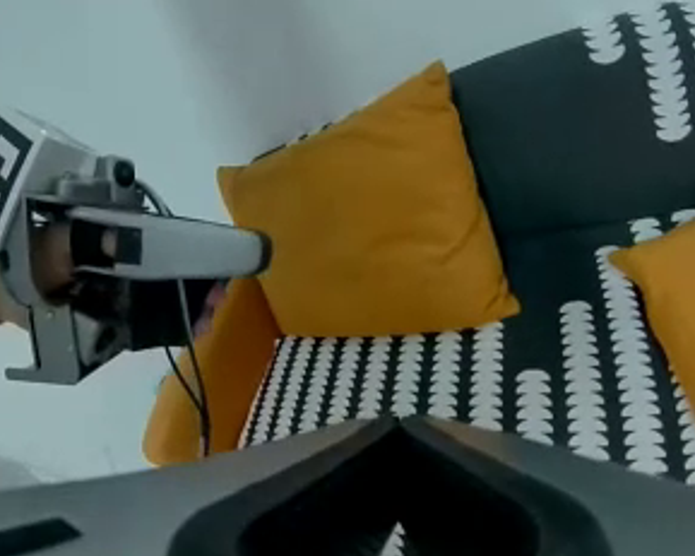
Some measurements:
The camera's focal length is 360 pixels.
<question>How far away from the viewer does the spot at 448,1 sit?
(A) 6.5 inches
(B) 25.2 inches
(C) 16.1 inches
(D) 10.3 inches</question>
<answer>C</answer>
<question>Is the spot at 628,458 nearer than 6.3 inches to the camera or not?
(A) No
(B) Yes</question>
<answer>A</answer>
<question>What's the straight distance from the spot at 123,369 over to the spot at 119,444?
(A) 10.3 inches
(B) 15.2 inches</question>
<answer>A</answer>
